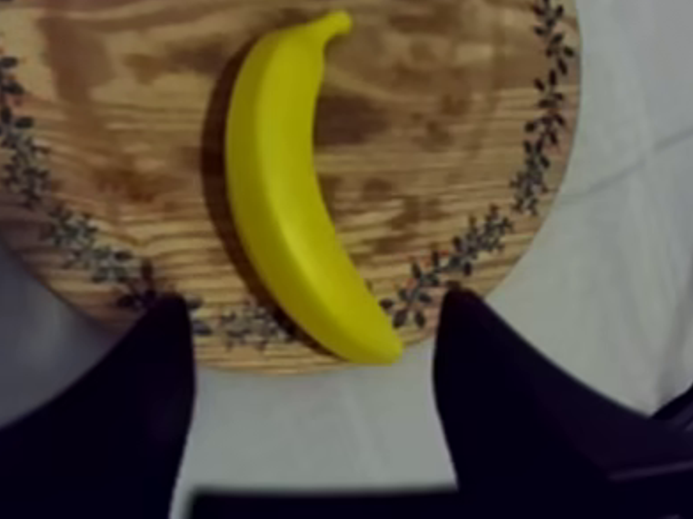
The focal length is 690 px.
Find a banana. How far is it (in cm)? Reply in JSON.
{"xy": [300, 259], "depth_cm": 26.7}
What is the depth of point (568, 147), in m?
0.353
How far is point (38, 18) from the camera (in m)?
0.269
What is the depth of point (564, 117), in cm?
35.5
